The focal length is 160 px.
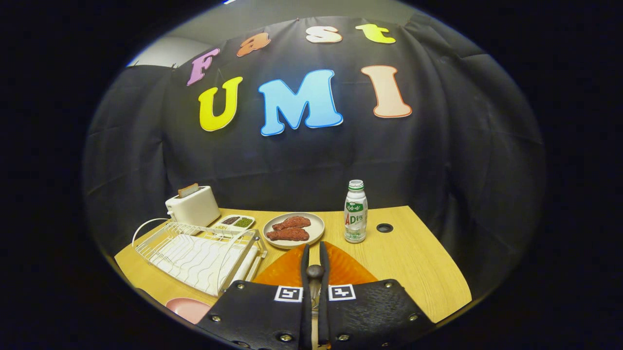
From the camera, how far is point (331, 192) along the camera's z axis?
0.640 metres

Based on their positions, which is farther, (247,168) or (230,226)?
(247,168)

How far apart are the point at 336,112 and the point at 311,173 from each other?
11.52 inches

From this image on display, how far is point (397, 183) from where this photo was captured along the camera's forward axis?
59.3 cm

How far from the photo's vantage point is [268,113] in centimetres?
58.8

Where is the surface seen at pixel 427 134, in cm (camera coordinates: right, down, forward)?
(46.5, -22.5, 52.1)

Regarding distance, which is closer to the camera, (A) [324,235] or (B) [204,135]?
(A) [324,235]

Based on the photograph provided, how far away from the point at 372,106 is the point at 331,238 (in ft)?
1.842

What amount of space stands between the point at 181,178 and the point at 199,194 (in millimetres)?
426

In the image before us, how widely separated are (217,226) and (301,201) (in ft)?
1.218

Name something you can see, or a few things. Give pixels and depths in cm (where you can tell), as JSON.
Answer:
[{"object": "pink plate", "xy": [189, 308]}, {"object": "white toaster", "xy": [193, 206], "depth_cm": 46.1}, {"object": "spoon", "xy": [315, 272], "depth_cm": 9.0}, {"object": "beige plate", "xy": [316, 227], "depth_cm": 50.1}, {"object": "milk bottle", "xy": [356, 211], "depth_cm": 37.3}, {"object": "small sectioned tray", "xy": [235, 222], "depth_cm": 54.0}]

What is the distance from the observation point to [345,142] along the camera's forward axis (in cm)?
58.1

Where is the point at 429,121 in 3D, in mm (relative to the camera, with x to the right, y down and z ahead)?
(475, -289, 503)

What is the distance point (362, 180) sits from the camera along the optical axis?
0.610 meters

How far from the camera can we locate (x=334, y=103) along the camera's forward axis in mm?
545

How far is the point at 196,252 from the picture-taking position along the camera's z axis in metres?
0.341

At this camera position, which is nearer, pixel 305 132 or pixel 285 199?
pixel 305 132

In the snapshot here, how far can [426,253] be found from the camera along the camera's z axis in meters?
0.288
